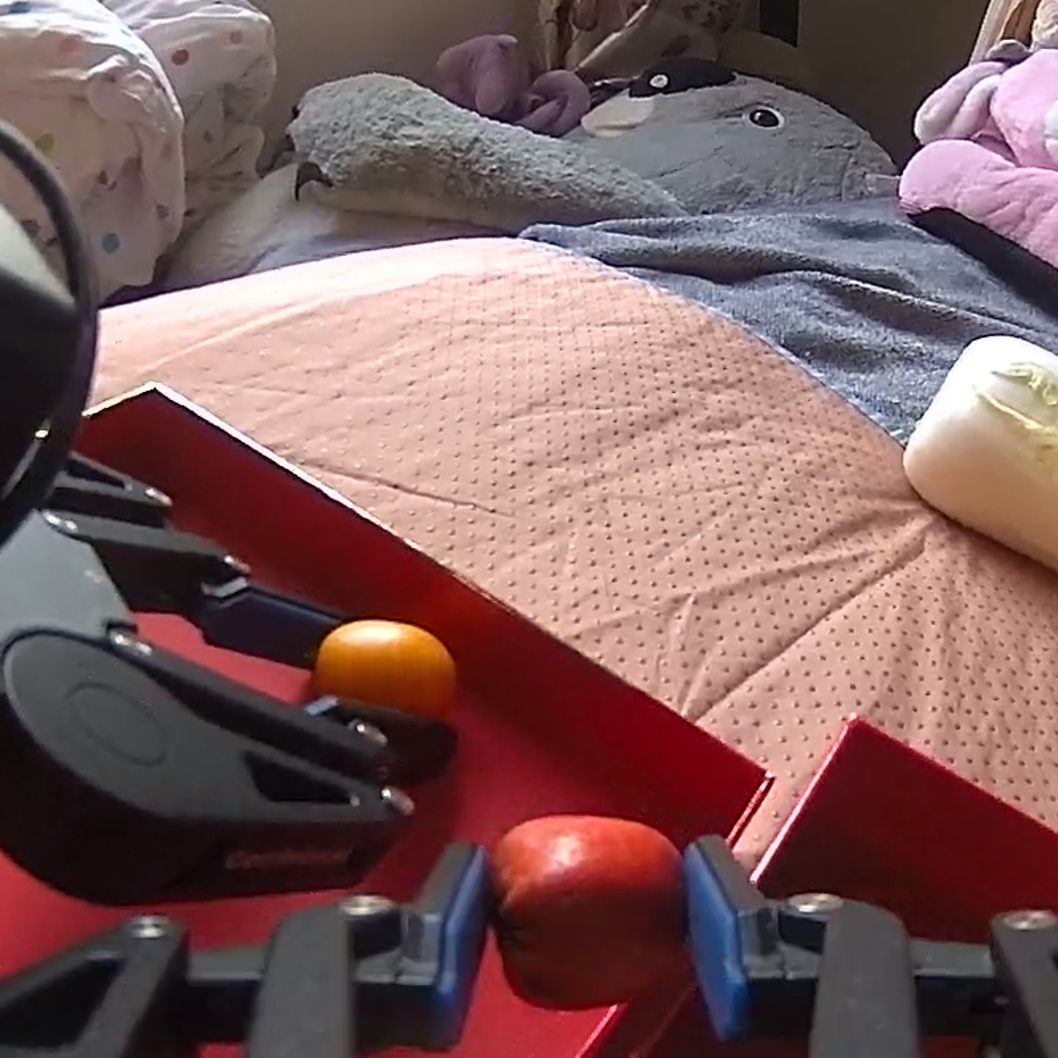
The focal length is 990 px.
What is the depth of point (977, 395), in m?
0.371
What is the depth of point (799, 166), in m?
1.090
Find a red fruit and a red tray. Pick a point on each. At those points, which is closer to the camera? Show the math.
Red fruit: pixel (589, 894), depth ≈ 13.5 cm
Red tray: pixel (552, 738), depth ≈ 27.1 cm
Comparison: 13.5 < 27.1
Answer: red fruit
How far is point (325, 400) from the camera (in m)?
0.371
